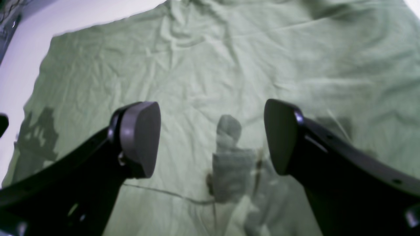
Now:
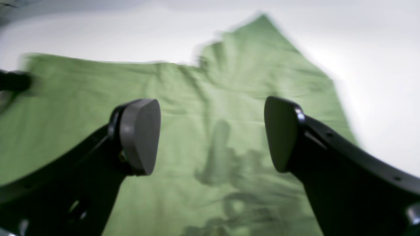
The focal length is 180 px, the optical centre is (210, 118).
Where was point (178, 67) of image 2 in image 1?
[188, 0]
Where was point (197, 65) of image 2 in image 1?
out of view
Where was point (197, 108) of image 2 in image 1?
[216, 32]
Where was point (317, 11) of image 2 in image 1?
out of view
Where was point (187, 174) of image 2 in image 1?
[214, 100]
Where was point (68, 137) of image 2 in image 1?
[96, 93]
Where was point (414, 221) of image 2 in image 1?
on the gripper
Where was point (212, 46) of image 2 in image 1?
out of view
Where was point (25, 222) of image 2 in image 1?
on the gripper
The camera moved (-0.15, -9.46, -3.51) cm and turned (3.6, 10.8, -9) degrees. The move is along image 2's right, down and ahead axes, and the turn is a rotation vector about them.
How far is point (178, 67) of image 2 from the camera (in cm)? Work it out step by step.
Match in image 1: (188, 0)
Lens distortion: small
With the camera's turn undone = (188, 0) rotated by (-3.6, -10.8, 9) degrees = (172, 8)
Disparity in y = 8 − 67 = -59 px
Pixels from centre = 8 − 118 = -110 px
Depth = (focal length × move down − pixels from centre × move ahead) / disparity = (180 × (-9.46) − (-110) × (-3.51)) / (-59) = (-1702.8 − 386.1) / (-59) = -2088.9 / (-59) = 35.4 cm
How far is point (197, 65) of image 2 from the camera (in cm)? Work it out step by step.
Match in image 1: out of view, so can't triangulate
Estimated depth ≈ 34.7 cm
